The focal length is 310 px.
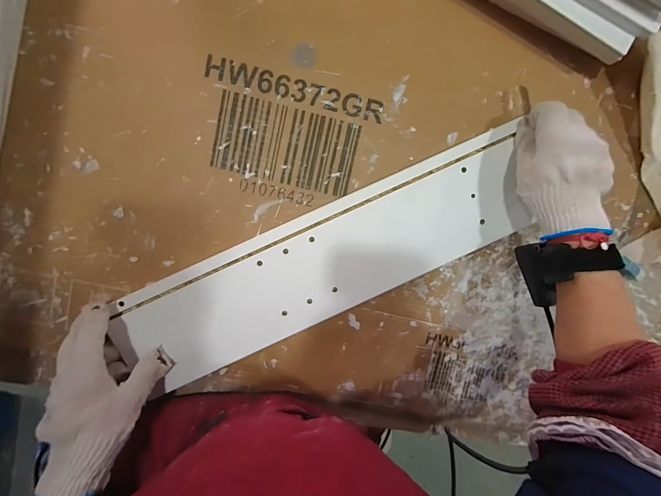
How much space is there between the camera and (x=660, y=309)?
41.0 centimetres

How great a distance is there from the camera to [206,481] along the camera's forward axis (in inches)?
7.52

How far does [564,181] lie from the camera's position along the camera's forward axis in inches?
11.35

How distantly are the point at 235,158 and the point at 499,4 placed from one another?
1.079 ft

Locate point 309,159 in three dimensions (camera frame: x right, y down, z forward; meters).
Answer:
(-0.023, -0.098, 0.349)

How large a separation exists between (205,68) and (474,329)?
1.423 feet

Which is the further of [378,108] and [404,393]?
[404,393]

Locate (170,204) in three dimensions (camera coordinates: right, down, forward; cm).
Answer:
(-17.5, -4.7, 33.8)

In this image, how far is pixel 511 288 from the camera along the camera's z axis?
39.3 cm

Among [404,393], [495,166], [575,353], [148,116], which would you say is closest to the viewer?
[575,353]

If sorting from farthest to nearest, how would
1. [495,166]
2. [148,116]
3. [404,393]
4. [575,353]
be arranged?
[404,393] > [495,166] > [148,116] > [575,353]

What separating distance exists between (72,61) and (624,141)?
619 millimetres

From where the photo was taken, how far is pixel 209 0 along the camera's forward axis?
1.037 ft

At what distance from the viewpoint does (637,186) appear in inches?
15.30

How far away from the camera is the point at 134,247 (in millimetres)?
341

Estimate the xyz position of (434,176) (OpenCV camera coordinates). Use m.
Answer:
(0.118, -0.080, 0.353)

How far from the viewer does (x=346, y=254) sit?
1.159 feet

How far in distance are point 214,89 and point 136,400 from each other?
32.5 cm

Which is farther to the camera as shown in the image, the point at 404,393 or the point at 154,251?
the point at 404,393

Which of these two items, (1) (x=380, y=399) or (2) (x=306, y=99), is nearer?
(2) (x=306, y=99)

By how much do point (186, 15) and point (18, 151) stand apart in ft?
0.727

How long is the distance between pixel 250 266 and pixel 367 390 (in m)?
0.213

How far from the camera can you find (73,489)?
249 mm
